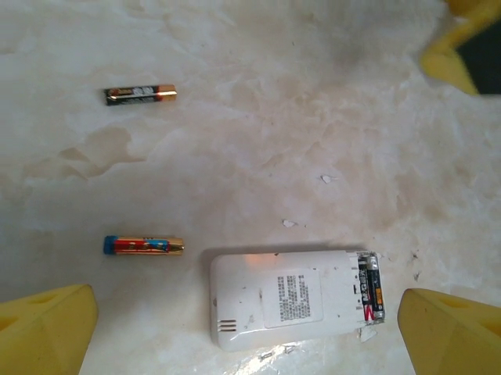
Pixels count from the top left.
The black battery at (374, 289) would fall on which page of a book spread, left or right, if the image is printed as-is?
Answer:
right
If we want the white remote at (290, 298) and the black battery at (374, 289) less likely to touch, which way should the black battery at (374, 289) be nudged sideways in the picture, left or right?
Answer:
right
